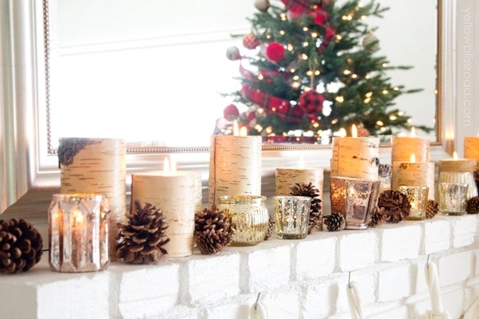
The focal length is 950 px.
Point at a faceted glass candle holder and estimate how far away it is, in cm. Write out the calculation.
Location: (78, 233)
Edge pixels: (77, 272), (79, 194)
Size in the image = √((79 - 77)² + (272 - 194)²) = 78 px
Real size ≈ 9.6 cm
Distance = focal length · real size / size in the image = 950 · 9.6 / 78 = 116.9 cm
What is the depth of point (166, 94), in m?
1.462
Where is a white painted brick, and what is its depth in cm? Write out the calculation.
Location: (150, 285)
Edge pixels: (120, 281), (179, 287)
Size in the image = √((179 - 120)² + (287 - 281)²) = 59 px
Real size ≈ 7.6 cm
Distance = focal length · real size / size in the image = 950 · 7.6 / 59 = 122.4 cm
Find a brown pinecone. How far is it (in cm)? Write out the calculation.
Location: (142, 236)
Edge pixels: (133, 263), (152, 205)
Size in the image = √((152 - 133)² + (263 - 205)²) = 61 px
Real size ≈ 7.8 cm
Distance = focal length · real size / size in the image = 950 · 7.8 / 61 = 121.5 cm
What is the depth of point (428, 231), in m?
1.700
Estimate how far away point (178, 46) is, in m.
1.480
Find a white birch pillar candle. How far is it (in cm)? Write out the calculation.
Location: (96, 174)
Edge pixels: (77, 138), (115, 258)
Size in the image = √((115 - 77)² + (258 - 138)²) = 126 px
Real size ≈ 16.6 cm
Distance = focal length · real size / size in the image = 950 · 16.6 / 126 = 125.2 cm
